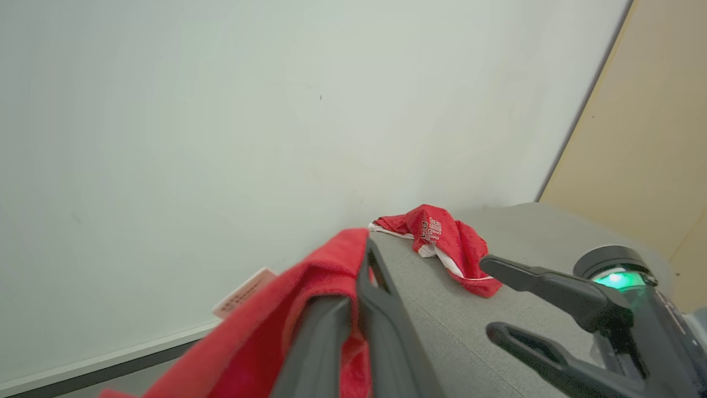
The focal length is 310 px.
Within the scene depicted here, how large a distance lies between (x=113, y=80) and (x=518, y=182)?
1.527 meters

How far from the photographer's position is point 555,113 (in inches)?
54.53

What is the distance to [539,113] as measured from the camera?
1.290 m

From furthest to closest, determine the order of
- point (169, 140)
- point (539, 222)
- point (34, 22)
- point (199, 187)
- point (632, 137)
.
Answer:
point (632, 137) > point (539, 222) > point (199, 187) > point (169, 140) > point (34, 22)

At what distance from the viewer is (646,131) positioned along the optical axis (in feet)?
4.260

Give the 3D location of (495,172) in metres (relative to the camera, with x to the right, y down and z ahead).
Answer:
(0.568, -0.105, 1.271)

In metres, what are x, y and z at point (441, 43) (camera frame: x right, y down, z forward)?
(0.216, -0.382, 0.794)

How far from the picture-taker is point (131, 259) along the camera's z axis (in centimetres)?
53.7

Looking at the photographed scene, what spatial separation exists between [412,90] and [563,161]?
3.733 feet

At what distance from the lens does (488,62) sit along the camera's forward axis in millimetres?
942

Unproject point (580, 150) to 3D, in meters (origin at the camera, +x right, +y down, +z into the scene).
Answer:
(1.062, -0.225, 1.475)

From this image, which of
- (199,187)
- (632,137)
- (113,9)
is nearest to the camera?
(113,9)

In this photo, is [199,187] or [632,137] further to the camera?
[632,137]

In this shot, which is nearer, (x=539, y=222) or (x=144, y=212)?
(x=144, y=212)

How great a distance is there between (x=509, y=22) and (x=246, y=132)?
2.700 ft

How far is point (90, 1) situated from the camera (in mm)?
387

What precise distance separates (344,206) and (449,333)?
426 millimetres

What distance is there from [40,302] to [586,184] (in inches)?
75.90

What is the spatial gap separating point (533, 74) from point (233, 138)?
1073 millimetres

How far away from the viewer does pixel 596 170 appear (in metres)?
1.444

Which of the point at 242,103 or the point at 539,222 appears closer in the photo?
the point at 242,103

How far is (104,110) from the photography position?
17.20 inches

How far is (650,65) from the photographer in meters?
1.251
